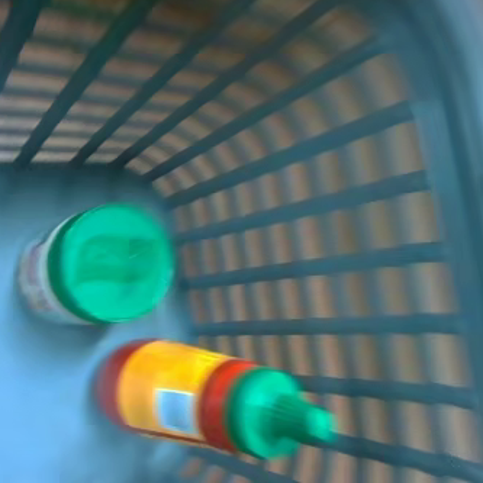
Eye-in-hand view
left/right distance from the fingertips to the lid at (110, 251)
7.2 cm to the left.
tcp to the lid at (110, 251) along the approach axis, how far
15.1 cm.
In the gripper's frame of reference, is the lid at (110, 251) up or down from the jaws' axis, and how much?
5.4 cm down.
